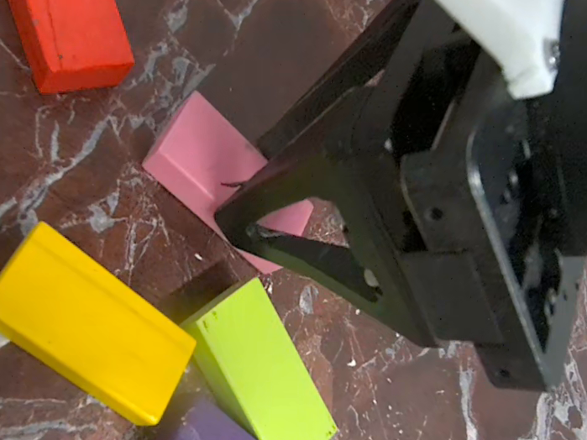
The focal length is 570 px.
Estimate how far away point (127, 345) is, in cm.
16.7
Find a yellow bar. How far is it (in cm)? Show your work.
Position in the image: (57, 303)
Edge pixels: (5, 266), (177, 384)
Size in pixels = sqrt((177 - 5)^2 + (384 - 266)^2) = 209 px
Real size ≈ 5.9 cm
Depth = focal length * real size / size in pixels = 570 * 5.9 / 209 = 16.1 cm
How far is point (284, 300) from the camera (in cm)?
21.9
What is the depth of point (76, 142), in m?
0.185
